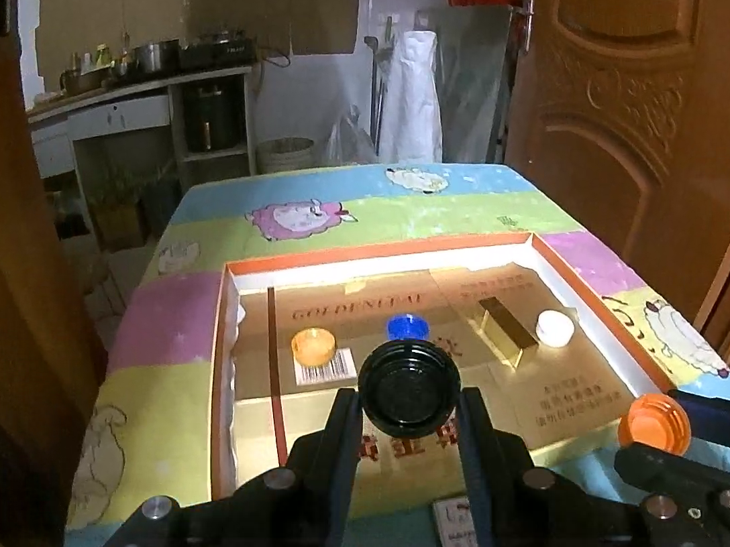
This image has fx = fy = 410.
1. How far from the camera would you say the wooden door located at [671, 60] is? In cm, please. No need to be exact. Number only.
53
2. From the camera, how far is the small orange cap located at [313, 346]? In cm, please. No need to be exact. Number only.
28
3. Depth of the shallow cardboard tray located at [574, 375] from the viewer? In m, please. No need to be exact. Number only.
0.29
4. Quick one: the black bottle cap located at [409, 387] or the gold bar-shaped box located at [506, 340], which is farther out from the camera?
gold bar-shaped box
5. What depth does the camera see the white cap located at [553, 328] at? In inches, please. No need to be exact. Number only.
12
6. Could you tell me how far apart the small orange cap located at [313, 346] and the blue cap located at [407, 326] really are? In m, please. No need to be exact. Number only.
0.07
